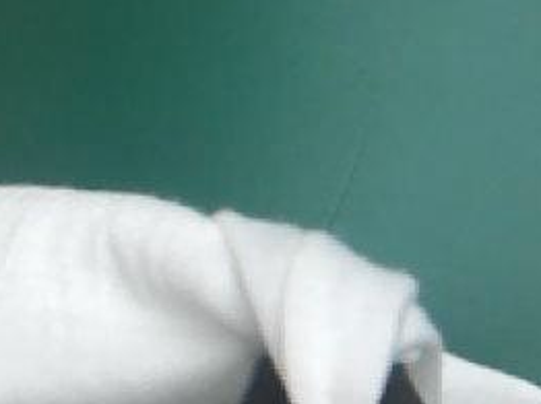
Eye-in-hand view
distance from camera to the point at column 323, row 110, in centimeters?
22.4
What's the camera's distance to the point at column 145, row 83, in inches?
9.2
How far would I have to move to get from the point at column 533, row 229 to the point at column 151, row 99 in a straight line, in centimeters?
8.9
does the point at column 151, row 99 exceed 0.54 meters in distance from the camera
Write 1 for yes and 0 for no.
0
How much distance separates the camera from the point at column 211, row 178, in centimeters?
22.5
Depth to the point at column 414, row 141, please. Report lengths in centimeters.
21.8
